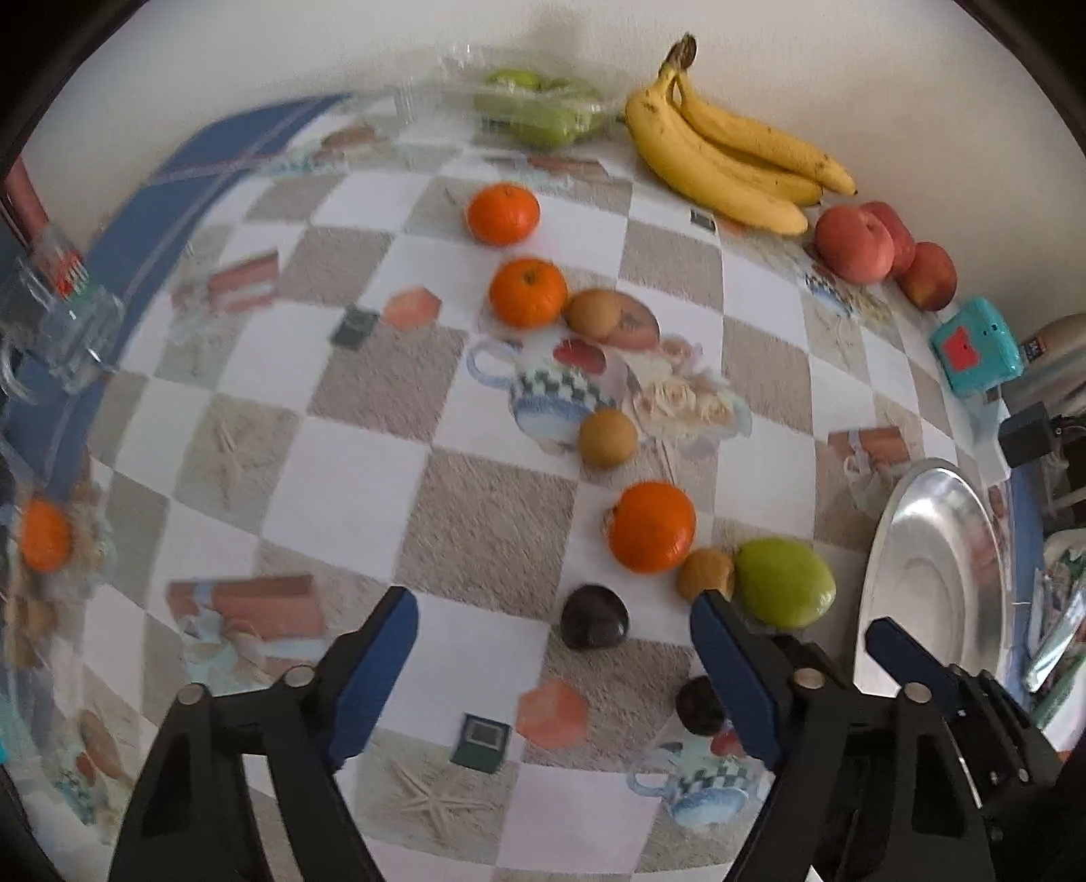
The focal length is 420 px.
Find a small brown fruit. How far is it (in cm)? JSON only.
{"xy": [609, 433], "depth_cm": 16.7}
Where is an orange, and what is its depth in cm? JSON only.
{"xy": [503, 212], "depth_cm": 18.6}
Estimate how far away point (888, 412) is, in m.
0.23
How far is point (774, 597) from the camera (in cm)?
15.1
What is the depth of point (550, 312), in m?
0.18
